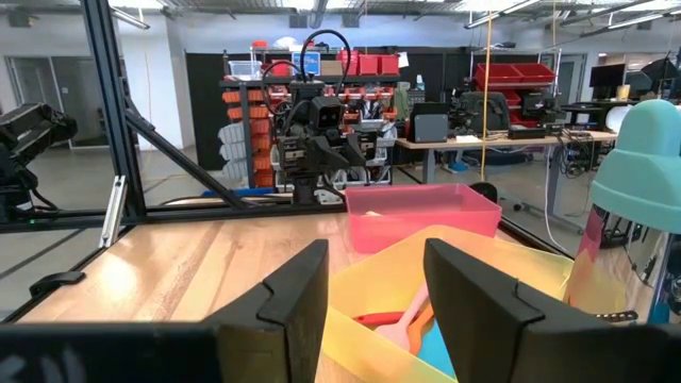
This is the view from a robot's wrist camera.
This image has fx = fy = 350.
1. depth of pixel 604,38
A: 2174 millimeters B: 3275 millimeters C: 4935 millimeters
C: 4935 millimeters
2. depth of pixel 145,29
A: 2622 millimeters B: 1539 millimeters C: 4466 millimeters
C: 4466 millimeters
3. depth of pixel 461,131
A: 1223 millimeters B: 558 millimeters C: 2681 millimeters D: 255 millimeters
C: 2681 millimeters
